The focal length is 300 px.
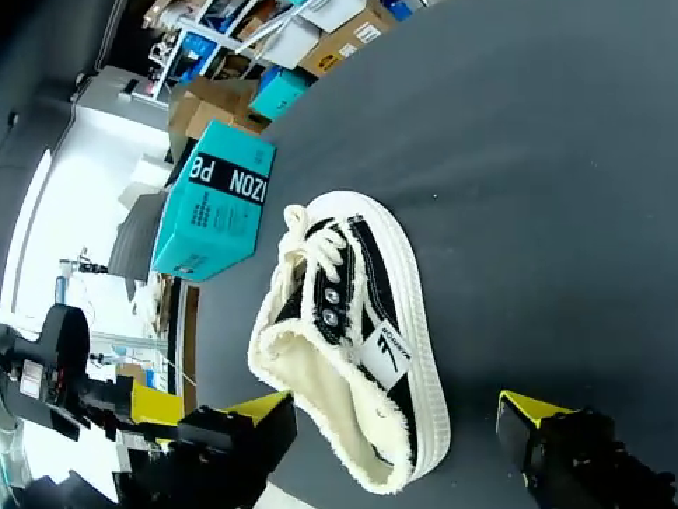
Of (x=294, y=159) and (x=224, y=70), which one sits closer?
(x=294, y=159)

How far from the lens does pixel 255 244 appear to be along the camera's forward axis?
0.494m

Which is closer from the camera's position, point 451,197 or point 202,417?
point 202,417

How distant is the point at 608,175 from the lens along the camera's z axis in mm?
132

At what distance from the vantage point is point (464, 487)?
5.89 inches

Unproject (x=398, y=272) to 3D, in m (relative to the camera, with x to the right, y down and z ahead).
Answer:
(0.044, 0.014, 0.217)

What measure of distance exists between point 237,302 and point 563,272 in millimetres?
487

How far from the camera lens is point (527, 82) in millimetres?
195

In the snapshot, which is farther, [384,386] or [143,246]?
[143,246]

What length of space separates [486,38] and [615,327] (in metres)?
0.324

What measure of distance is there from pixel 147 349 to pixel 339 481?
4.344 feet

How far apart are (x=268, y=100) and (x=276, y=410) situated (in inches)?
72.22

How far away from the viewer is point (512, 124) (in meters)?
0.200

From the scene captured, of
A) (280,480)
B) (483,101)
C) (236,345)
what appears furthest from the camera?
(236,345)

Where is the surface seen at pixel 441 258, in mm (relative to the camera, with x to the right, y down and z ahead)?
(80, 3, 221)

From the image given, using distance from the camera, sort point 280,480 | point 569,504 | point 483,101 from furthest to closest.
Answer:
point 280,480 → point 483,101 → point 569,504

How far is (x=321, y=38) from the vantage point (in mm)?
1280

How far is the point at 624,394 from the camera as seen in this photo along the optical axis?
94 mm

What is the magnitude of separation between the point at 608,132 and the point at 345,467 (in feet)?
1.231

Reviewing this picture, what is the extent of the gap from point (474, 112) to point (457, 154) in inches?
1.97

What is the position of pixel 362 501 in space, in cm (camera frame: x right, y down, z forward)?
(1.0, 23.3, 20.9)

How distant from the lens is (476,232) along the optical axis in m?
0.204

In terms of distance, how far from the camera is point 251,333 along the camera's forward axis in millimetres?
434
